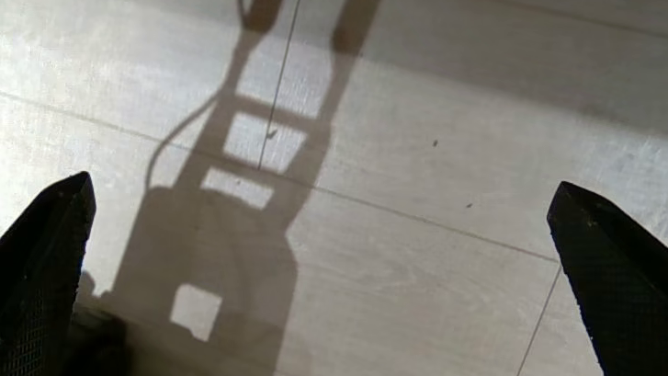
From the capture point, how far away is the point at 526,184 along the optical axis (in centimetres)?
53.5

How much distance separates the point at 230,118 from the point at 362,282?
8.11 inches

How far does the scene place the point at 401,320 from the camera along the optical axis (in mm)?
576

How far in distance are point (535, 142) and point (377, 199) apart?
14.5 cm

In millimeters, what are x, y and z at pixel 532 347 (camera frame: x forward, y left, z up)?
(555, -180, -146)

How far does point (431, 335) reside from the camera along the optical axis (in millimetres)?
573

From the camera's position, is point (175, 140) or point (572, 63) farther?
point (175, 140)

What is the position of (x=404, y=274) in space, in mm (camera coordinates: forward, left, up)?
(569, -65, -81)

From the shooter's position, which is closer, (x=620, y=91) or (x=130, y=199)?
(x=620, y=91)

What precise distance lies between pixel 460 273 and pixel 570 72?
0.642 ft

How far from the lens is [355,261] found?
22.72 inches

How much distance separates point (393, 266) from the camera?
57.0 centimetres

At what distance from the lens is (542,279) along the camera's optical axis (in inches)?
21.42

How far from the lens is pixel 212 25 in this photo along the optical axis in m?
0.570

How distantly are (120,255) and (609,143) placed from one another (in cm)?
48.7

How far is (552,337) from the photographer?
0.549m

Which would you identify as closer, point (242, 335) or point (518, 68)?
point (518, 68)

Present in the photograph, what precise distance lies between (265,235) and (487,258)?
0.212 metres

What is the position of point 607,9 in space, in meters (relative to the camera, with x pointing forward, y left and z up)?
(0.502, -0.217, 0.142)

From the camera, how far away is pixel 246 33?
56.5 cm

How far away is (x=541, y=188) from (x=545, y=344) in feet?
0.471
